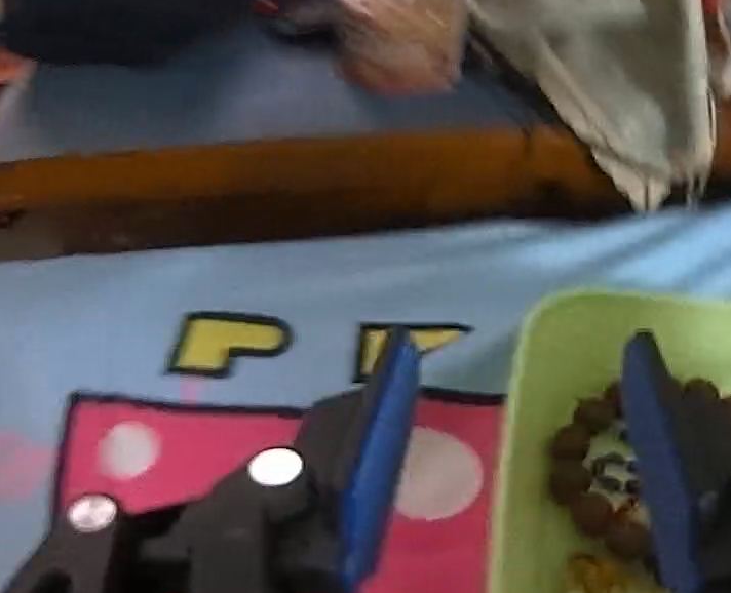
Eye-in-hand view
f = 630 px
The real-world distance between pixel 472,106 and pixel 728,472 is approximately 338 millimetres.
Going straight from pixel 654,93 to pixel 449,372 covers 212 millimetres.
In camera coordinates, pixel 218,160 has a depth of 354 millimetres.
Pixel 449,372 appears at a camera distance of 275 millimetres.
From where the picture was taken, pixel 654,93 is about 333 millimetres away.
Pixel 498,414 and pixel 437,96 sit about 220 millimetres from each other.
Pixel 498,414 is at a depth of 260 millimetres.
